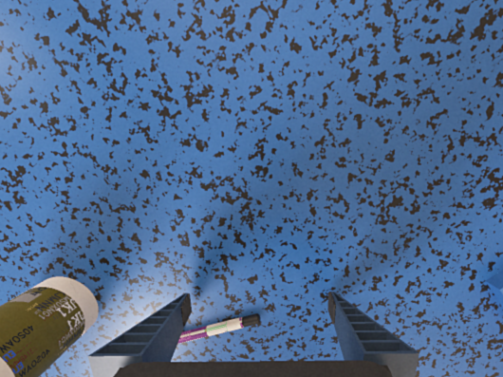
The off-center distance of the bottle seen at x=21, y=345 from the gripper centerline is 130 mm left.
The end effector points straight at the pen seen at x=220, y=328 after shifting 30 mm left and 23 mm down.
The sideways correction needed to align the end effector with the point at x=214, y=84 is 26 mm left.
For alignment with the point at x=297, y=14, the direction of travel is right.
